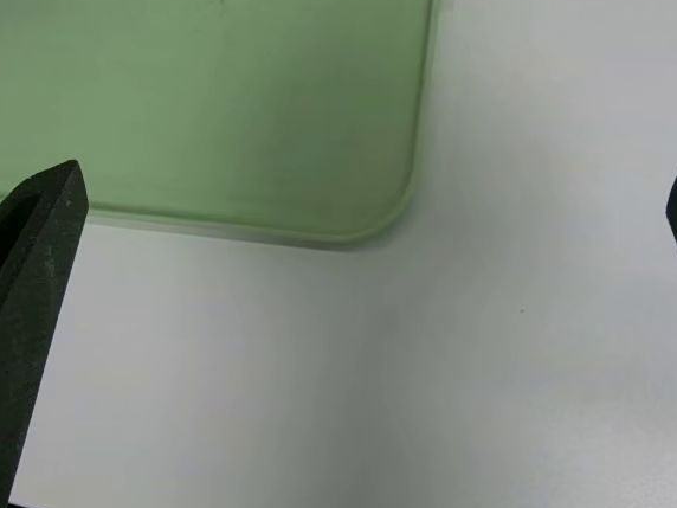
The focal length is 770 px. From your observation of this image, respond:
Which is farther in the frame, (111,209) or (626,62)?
(111,209)

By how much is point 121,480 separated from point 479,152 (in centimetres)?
22.1

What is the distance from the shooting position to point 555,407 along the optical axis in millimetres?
311

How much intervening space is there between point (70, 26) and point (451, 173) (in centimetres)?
21.4

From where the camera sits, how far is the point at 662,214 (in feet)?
1.01

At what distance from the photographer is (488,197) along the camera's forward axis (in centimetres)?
32.7

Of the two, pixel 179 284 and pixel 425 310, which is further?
pixel 179 284

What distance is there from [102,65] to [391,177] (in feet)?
0.53

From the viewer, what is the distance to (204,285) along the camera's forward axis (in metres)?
0.36

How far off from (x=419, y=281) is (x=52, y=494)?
0.20m

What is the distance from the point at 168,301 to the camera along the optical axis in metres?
0.36

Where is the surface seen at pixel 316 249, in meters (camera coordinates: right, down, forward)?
(-0.010, -0.002, 0.344)

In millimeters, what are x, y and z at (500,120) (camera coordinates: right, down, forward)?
(69, -57, 330)

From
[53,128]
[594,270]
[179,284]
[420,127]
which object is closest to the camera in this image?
[594,270]

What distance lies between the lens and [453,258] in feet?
1.08

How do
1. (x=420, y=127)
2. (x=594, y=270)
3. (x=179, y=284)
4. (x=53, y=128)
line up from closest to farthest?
1. (x=594, y=270)
2. (x=420, y=127)
3. (x=179, y=284)
4. (x=53, y=128)

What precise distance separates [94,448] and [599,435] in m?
0.23

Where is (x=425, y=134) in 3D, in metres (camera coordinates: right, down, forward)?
(0.038, -0.053, 0.337)

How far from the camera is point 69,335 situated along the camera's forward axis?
0.37 m

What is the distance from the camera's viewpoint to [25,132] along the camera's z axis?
391 mm

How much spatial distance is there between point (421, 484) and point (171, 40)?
0.782 ft

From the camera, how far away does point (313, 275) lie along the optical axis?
1.128 feet

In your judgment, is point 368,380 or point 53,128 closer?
point 368,380
